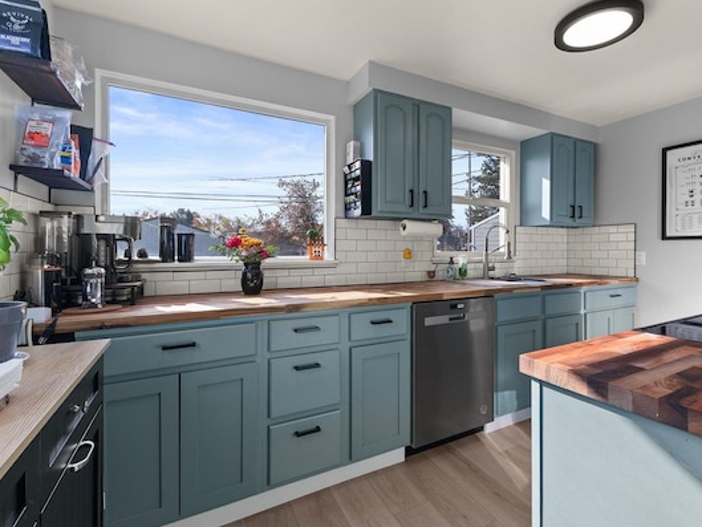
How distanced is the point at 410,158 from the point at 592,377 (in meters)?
2.08

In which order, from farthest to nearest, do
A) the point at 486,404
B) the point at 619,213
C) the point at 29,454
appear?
the point at 619,213, the point at 486,404, the point at 29,454

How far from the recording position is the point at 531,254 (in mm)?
3533

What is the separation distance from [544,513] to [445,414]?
1402mm

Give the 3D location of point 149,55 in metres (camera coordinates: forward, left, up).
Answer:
(2.17, 1.12, 1.17)

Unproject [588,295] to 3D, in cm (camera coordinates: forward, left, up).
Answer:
(284, -192, -26)

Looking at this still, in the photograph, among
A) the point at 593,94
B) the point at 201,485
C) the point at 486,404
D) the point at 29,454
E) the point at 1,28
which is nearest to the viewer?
the point at 29,454

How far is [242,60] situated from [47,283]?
1.67 meters

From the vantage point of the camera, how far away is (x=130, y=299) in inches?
71.0

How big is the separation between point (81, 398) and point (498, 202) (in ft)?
10.8

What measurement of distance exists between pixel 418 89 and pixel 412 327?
5.44ft

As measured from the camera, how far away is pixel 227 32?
2152 millimetres

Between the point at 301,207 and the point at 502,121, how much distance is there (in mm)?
1796

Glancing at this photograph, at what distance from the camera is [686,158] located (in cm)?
285

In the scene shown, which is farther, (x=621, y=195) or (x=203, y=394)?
(x=621, y=195)

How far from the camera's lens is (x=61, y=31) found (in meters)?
2.00

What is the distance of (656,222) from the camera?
3051 mm

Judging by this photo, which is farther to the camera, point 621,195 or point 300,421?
point 621,195

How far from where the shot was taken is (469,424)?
2302 millimetres

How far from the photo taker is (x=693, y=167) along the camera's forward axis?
2.81m

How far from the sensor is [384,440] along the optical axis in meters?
2.05

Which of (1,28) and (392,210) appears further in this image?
(392,210)

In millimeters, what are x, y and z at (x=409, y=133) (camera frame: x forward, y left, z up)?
(2543, -413, 900)
